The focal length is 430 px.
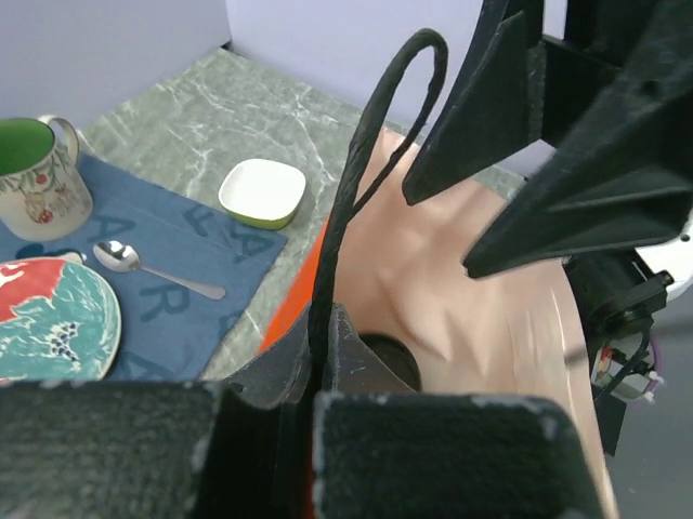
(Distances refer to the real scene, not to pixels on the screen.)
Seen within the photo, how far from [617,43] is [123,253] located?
0.517 metres

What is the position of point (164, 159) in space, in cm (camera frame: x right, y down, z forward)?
(-27.2, -15.5, 63.3)

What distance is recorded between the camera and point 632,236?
0.156 m

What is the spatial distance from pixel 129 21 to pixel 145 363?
0.541 metres

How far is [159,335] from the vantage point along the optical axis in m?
0.465

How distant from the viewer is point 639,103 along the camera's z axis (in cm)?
12.4

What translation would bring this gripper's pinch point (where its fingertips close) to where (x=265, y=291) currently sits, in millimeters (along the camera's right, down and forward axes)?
(-90, 18, 364)

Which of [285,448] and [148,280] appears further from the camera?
[148,280]

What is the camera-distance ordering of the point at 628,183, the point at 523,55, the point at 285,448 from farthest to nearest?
the point at 523,55 → the point at 628,183 → the point at 285,448

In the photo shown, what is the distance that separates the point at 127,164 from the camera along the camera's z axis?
621 mm

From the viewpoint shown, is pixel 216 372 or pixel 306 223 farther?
pixel 306 223

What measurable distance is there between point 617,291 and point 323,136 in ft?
1.577

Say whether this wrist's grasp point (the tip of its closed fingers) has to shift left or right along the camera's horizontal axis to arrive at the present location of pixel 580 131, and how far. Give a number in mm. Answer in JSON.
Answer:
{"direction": "right", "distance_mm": 83}

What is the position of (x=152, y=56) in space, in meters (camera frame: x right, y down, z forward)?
(-0.329, -0.350, 0.715)

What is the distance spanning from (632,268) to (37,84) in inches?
30.14

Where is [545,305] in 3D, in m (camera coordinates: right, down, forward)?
(0.118, 0.026, 0.249)

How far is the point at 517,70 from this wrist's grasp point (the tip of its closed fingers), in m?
0.132

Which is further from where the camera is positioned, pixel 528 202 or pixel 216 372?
pixel 216 372

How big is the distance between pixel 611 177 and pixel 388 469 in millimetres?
149

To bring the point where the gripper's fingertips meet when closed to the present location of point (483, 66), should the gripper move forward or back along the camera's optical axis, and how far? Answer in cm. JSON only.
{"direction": "forward", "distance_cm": 2.5}

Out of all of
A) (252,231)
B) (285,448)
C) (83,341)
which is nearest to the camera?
(285,448)

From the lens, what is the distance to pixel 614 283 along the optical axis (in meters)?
0.390

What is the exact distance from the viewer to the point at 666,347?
1.673 ft

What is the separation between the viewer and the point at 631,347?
18.82 inches

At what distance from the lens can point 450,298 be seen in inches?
11.80

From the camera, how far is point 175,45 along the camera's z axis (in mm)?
746

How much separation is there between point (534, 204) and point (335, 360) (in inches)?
3.71
